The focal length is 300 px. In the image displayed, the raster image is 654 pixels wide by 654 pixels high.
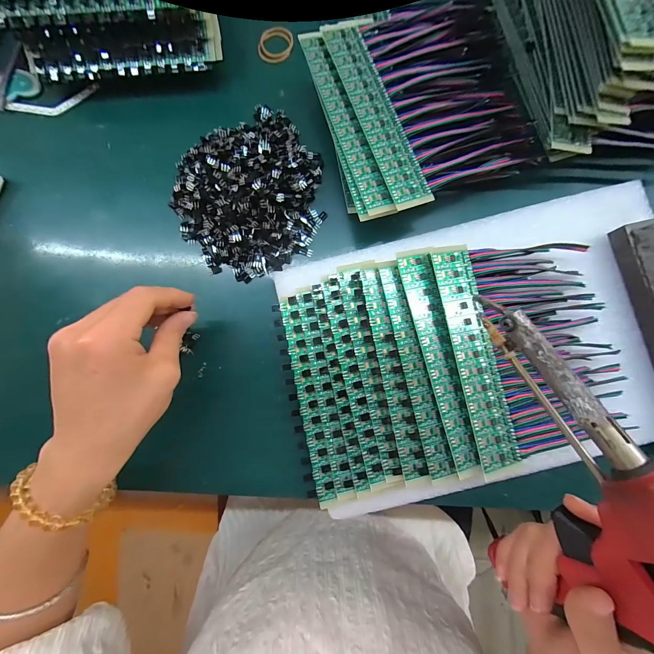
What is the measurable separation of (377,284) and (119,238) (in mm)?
238

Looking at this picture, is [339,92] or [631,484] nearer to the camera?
[631,484]

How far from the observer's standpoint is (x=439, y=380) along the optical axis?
218 millimetres

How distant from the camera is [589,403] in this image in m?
0.142

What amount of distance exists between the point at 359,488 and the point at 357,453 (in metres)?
0.025

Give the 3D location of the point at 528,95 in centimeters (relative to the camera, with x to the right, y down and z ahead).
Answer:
(18.3, -21.0, 27.5)

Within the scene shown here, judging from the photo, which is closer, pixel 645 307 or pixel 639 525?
pixel 639 525

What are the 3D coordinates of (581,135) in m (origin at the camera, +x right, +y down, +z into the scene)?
(0.200, -0.151, 0.239)

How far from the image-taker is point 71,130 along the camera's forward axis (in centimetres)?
29.2

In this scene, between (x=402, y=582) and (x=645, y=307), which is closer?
(x=645, y=307)

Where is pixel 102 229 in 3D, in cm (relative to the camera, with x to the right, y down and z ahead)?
(-20.6, -9.0, 27.8)

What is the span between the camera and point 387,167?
0.237 m

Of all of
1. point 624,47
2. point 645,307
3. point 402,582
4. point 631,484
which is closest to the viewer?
point 631,484

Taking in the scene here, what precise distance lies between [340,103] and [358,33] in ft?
0.210

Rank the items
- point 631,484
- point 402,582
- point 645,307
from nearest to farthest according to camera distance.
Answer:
point 631,484
point 645,307
point 402,582

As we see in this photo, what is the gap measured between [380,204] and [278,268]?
0.328 ft

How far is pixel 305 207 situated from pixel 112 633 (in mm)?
354

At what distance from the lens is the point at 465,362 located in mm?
215

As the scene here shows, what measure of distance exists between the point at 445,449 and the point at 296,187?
24.3 centimetres

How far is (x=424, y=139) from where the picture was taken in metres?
0.245

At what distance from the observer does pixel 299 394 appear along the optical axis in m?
0.240

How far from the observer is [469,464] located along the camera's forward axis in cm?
21.1

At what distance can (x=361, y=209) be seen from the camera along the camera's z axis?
9.45 inches
